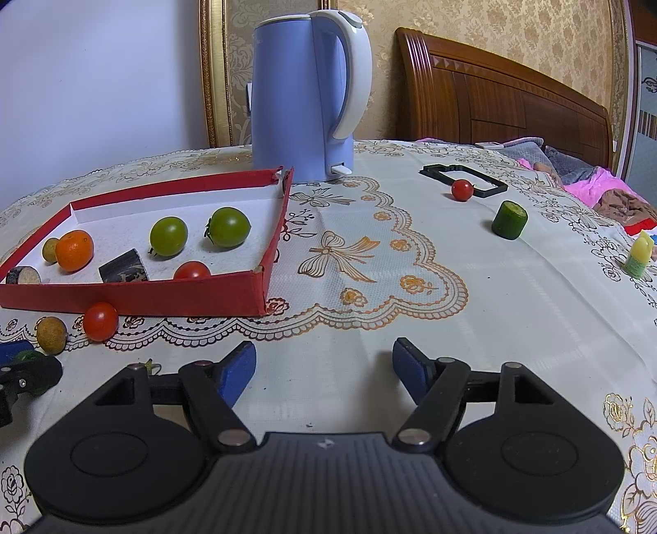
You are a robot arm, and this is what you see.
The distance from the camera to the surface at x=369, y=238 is 0.264 m.
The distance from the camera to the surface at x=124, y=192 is 0.311 m.
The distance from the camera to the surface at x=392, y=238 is 0.264 m.
